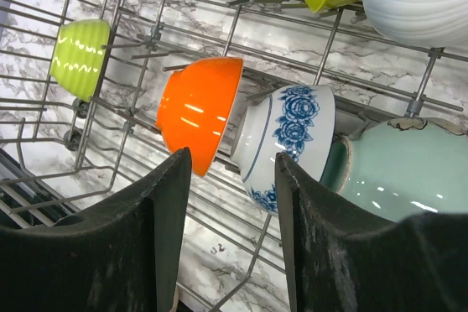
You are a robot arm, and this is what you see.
(1) Which of the orange bowl at 200,93 and the yellow-green bowl at 78,55 is at the greater distance from the camera?
Solution: Probably the yellow-green bowl.
(2) Please estimate how far the yellow-green bowl at 78,55 lies from the orange bowl at 200,93.
Solution: It comes to 7.4 inches.
(3) length the yellow-green bowl at 78,55 please
Solution: About 3.4 inches.
(4) Judging by the image, how wide do you think the yellow-green bowl at 78,55 is?
Solution: 2.2 inches or so.
